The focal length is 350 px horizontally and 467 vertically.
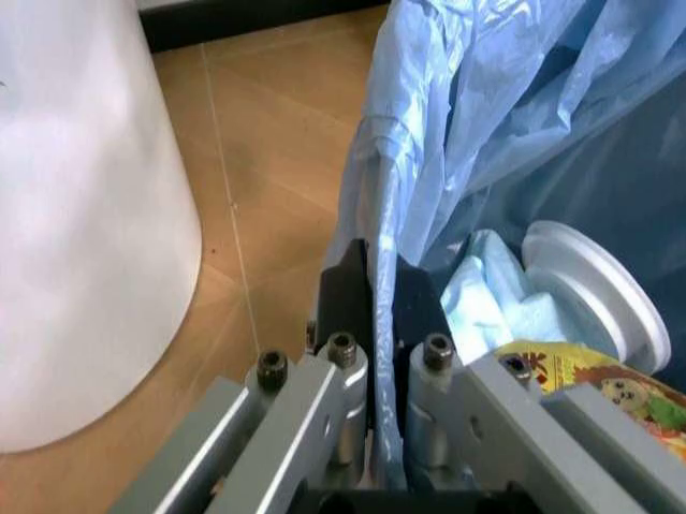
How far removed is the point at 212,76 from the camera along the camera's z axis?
2.028 feet

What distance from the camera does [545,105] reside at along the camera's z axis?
0.18m

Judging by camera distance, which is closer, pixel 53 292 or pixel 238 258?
pixel 53 292

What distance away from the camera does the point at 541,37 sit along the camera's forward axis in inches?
5.73

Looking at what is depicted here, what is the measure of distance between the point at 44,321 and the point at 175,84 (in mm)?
442

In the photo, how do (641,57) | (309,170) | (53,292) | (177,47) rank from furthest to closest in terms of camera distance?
(177,47)
(309,170)
(53,292)
(641,57)

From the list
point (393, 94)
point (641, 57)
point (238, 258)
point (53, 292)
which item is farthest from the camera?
point (238, 258)

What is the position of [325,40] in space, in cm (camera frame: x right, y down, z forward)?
(-3.4, -32.3, 68.7)

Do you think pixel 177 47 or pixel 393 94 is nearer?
pixel 393 94

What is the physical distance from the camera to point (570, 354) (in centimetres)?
17.2

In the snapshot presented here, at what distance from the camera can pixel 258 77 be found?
24.63 inches

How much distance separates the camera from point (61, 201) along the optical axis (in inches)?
8.83

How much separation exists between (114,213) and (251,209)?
0.24 meters

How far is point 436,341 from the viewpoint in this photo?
0.09m

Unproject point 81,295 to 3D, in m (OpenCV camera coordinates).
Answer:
(-0.205, 0.023, 0.268)

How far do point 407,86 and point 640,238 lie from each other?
0.18m

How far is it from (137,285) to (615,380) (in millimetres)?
353

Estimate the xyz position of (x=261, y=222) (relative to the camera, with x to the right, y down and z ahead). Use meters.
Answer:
(-0.117, -0.037, 0.498)

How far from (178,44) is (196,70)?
6.3cm

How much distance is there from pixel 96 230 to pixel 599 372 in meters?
0.32

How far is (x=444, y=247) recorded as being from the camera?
0.24 metres

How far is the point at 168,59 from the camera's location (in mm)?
629

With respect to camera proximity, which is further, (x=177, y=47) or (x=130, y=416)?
(x=177, y=47)
